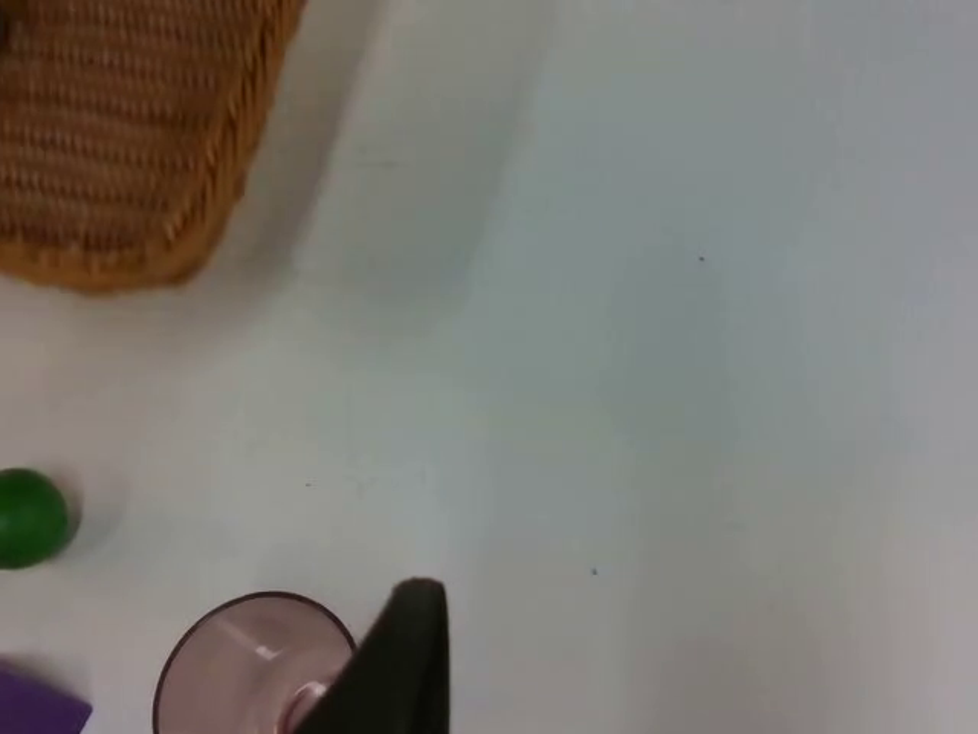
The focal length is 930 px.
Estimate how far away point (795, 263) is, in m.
0.462
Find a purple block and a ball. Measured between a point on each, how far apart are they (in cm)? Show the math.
Purple block: pixel (38, 711), depth ≈ 38.7 cm
Ball: pixel (31, 519), depth ≈ 40.6 cm
Offset across the image ≈ 7.8 cm
Depth offset = 40.6 − 38.7 = 1.9 cm
Total distance = √(offset across the image² + depth offset²) = √(7.8² + 1.9²) = 8.0 cm
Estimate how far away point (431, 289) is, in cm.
47.6
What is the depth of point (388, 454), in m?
0.438
